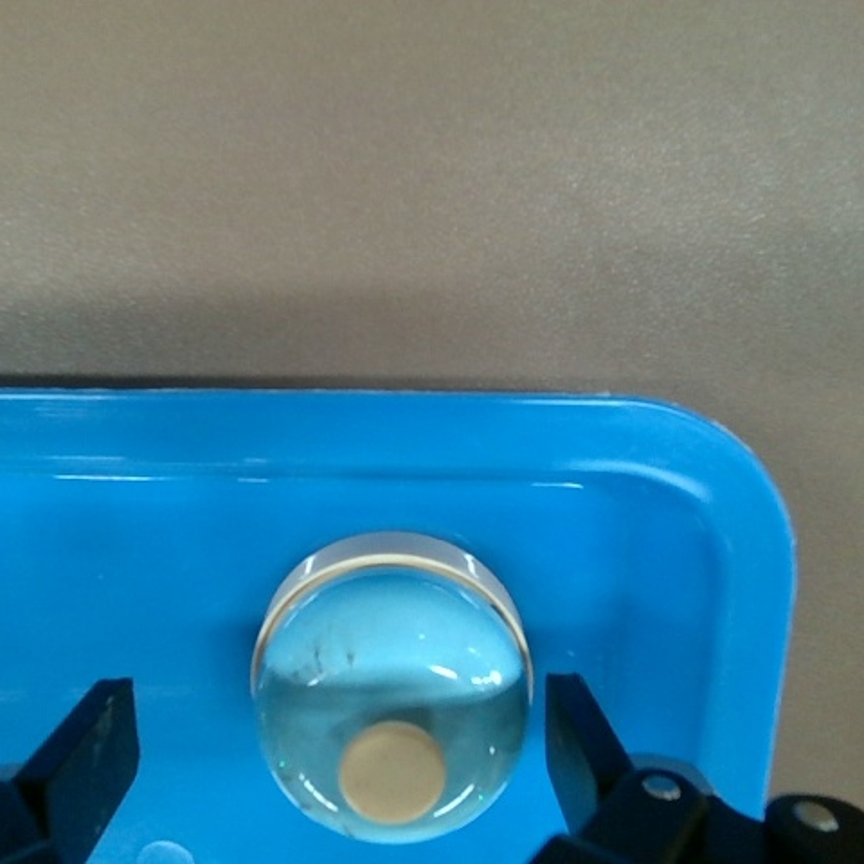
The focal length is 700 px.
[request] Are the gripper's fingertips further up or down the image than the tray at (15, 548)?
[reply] In the image, the gripper's fingertips appear further down.
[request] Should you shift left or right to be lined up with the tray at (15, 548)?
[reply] Looks like left.
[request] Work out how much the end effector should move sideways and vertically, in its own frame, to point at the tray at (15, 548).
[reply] Shift 78 mm to the left and 32 mm up.
